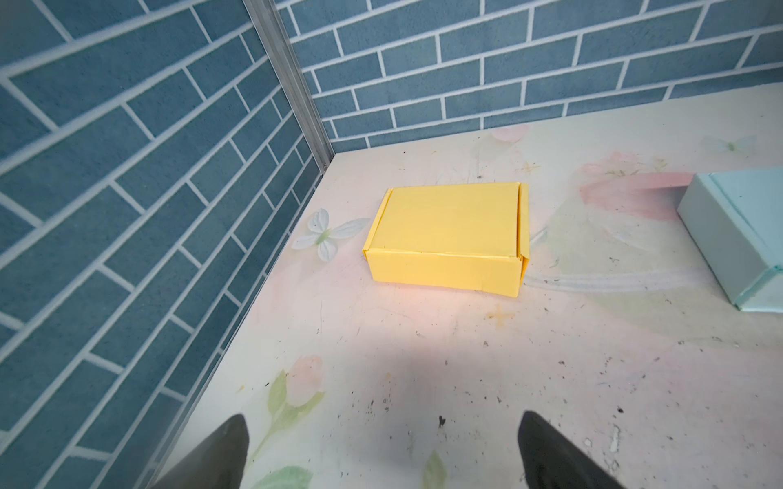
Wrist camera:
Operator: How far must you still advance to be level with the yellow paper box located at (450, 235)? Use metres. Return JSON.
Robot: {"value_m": 0.191}
